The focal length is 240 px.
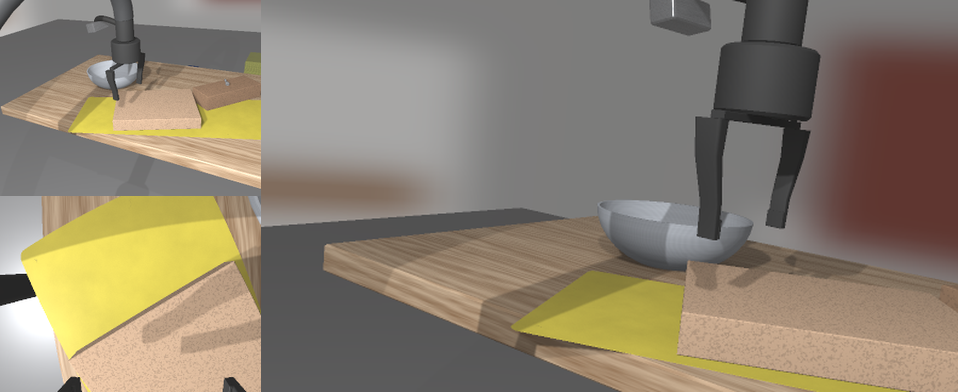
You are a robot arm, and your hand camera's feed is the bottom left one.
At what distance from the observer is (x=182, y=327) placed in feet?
0.677

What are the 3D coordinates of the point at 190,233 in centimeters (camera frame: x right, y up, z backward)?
(5.7, 6.0, -22.9)

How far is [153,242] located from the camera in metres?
0.233

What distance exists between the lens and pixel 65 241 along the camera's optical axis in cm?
23.9

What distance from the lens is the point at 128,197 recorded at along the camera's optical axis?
0.757ft

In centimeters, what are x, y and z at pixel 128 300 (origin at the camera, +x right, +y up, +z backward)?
(-0.2, -0.6, -24.0)

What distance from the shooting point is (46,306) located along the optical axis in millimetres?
247

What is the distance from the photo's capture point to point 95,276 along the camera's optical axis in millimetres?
240

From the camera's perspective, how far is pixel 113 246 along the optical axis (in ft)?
0.775

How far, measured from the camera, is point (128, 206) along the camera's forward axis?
0.231 metres

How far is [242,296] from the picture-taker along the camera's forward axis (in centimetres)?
20.0

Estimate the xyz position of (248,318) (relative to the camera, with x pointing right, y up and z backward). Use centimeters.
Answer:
(10.7, -2.0, -20.1)
